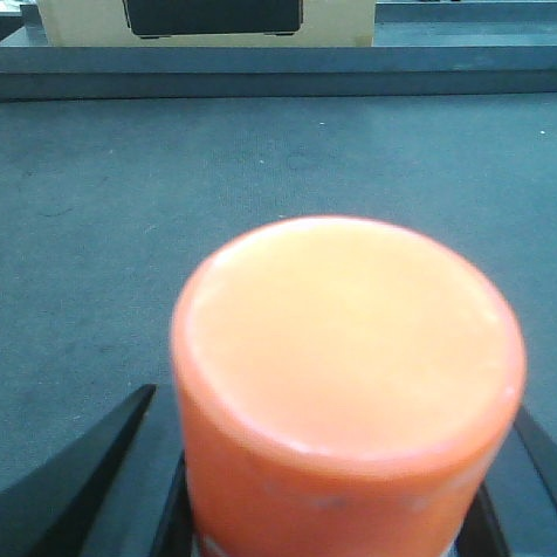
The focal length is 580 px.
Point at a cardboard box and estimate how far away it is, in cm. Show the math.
Pixel: (74, 22)
Edges: (45, 23), (373, 23)
Size in pixels = 373 - 45 = 328 px
Real size ≈ 44.3 cm
Distance from the camera = focal length × real size / size in pixels = 580 × 44.3 / 328 = 78.3 cm
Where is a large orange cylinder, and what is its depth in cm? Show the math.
Pixel: (349, 357)
Edges: (178, 389), (522, 389)
Size in pixels = 522 - 178 = 344 px
Real size ≈ 4.5 cm
Distance from the camera = focal length × real size / size in pixels = 580 × 4.5 / 344 = 7.6 cm
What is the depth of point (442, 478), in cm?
6.8
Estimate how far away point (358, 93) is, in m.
0.90
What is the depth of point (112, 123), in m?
0.82
